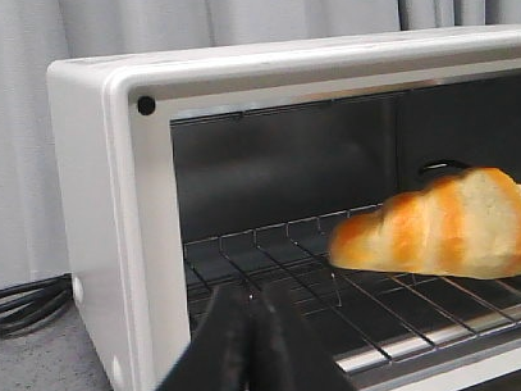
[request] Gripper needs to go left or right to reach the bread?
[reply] Right.
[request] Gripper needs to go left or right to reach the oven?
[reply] Left.
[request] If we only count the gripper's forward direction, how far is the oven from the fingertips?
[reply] 16.0 inches.
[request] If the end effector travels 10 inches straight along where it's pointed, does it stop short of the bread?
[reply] No.
